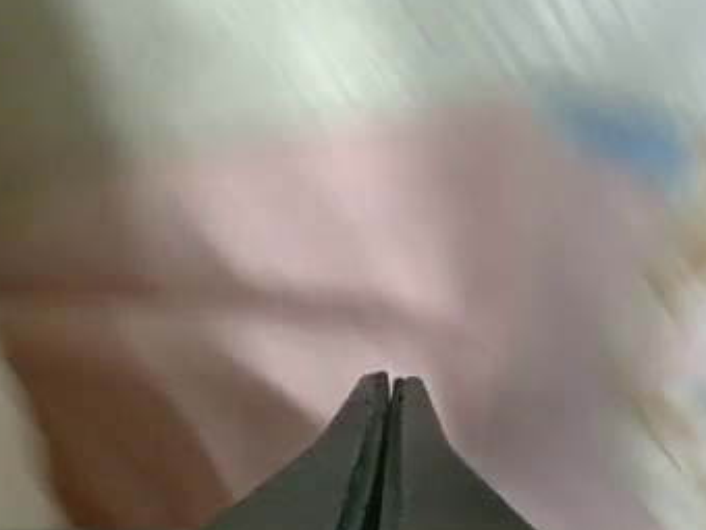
Q1. Give the depth of point <422, 42> relative to the camera. Measure in meters. A rough figure will do.
A1. 0.17

Q2. Identify the one closer to the camera: point <422, 13> or point <7, 144>.
A2. point <422, 13>

Q3. Along the viewing direction, how far away is point <455, 190> (meters)? A rough figure will do.
A3. 0.18

Q4. Checking: how far is point <318, 3> from my camera right now (meters)? A rough figure will do.
A4. 0.18

Q5. What is the distance between the camera and point <428, 271> (meters)? A rough figure will do.
A5. 0.19

